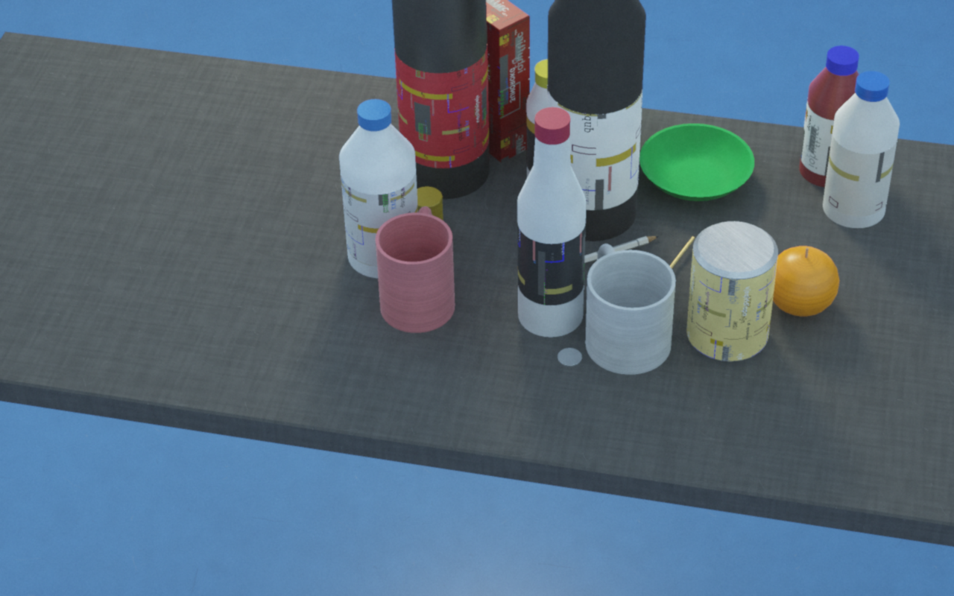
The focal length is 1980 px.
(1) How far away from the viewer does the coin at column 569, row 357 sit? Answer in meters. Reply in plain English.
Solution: Along the camera's viewing axis, the coin at column 569, row 357 is 1.8 meters out.
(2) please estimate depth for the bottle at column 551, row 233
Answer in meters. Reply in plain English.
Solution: The camera sees the bottle at column 551, row 233 at a depth of 1.7 meters.
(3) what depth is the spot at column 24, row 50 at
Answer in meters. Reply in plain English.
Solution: The photo places the spot at column 24, row 50 at a depth of 2.1 meters.
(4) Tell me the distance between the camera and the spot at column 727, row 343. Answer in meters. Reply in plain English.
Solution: The range from the camera to the spot at column 727, row 343 is 1.8 meters.
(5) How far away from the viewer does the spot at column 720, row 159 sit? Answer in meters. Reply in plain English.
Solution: Along the camera's viewing axis, the spot at column 720, row 159 is 2.0 meters out.
